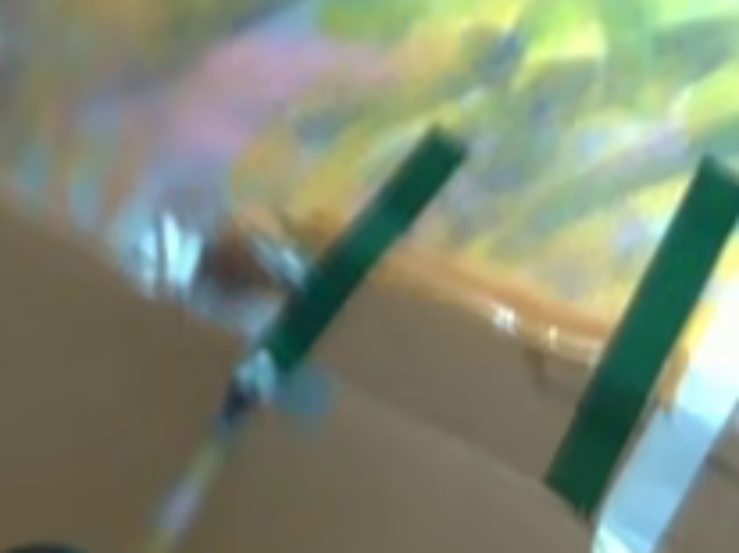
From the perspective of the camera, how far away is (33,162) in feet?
4.024

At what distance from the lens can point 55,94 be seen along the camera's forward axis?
1243 mm

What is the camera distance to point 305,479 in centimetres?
104.8

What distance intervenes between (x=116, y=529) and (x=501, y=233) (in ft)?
1.402

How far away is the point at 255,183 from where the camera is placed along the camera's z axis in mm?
1144

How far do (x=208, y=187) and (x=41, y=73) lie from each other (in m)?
0.264

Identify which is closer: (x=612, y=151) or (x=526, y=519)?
(x=526, y=519)

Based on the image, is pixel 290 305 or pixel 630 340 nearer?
pixel 630 340

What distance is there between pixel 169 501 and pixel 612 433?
0.388 metres

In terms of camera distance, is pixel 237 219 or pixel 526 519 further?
pixel 237 219

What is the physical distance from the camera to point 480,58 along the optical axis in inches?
43.99

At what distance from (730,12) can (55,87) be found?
68.7cm

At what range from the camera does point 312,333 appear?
42.56 inches

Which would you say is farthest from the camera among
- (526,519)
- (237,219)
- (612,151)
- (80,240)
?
(237,219)

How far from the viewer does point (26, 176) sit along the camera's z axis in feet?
4.018

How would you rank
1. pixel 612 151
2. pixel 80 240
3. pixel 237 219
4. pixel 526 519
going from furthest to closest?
pixel 237 219
pixel 612 151
pixel 526 519
pixel 80 240

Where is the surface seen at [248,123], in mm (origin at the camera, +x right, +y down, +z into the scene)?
(-125, -155, 1164)

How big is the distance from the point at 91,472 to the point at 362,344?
0.943ft

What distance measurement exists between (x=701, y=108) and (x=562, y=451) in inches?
12.76

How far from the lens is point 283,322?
42.95 inches

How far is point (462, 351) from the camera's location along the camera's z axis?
1.042m

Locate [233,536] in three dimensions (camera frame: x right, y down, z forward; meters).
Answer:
(-0.126, 0.237, 1.052)

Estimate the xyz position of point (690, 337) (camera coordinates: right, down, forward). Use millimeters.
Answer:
(262, 50, 1000)
